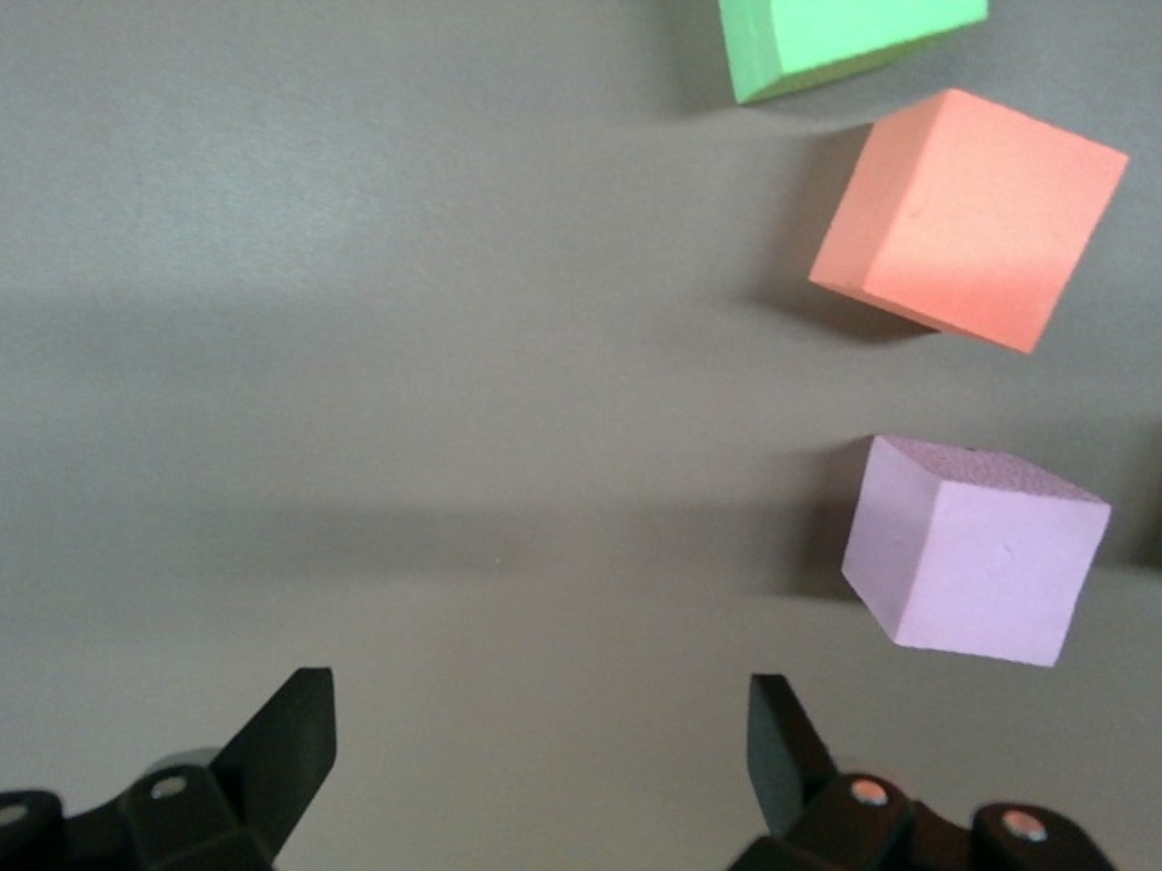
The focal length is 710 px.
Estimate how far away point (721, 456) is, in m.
0.29
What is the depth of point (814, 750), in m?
0.12
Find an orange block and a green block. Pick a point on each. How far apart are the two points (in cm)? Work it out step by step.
Orange block: at (963, 218), depth ≈ 21.3 cm
Green block: at (836, 40), depth ≈ 20.2 cm
Offset in the image plane ≈ 6.4 cm
Depth offset = 21.3 - 20.2 = 1.1 cm
Straight-line distance = √(offset in the image plane² + depth offset²) = √(6.4² + 1.1²) = 6.5 cm
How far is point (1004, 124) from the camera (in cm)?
20.6
